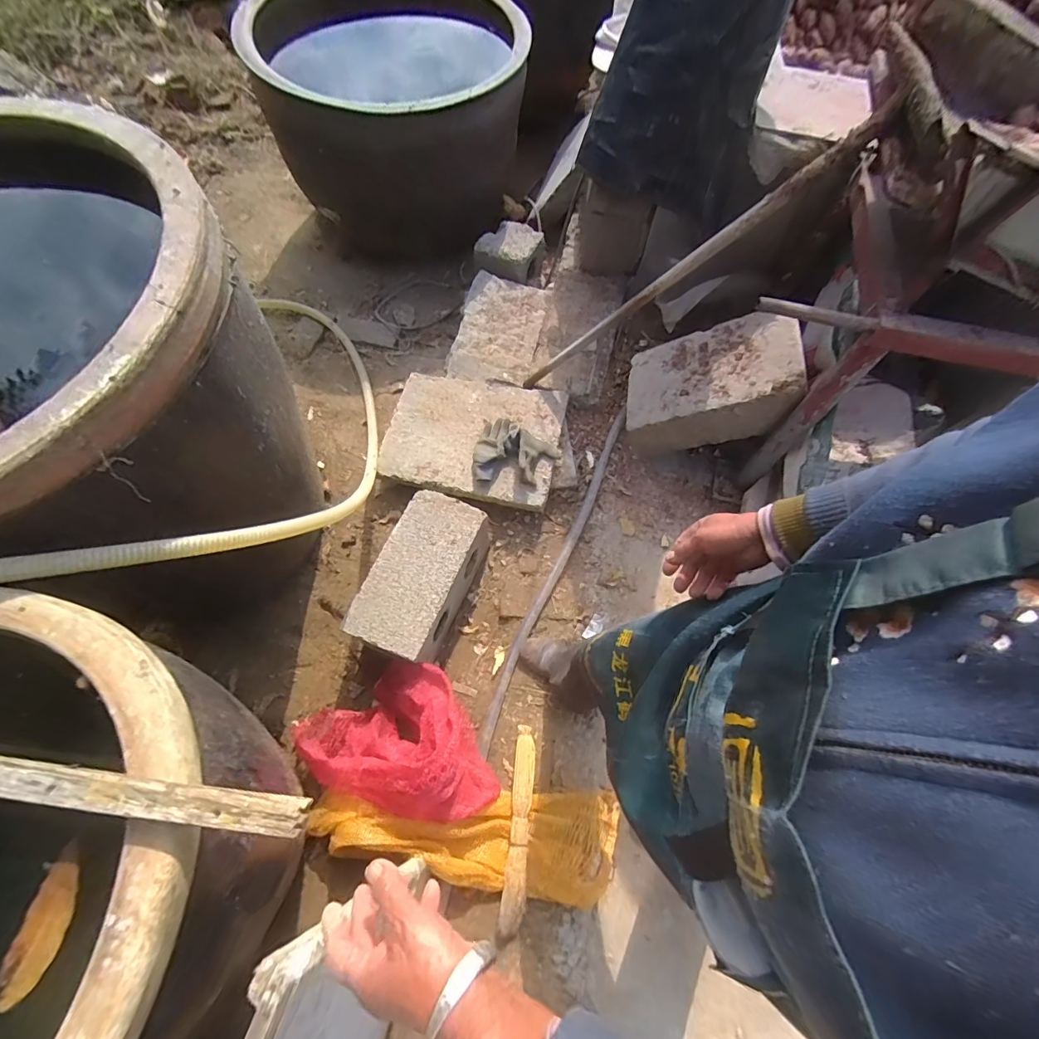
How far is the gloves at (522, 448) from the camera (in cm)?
131.1
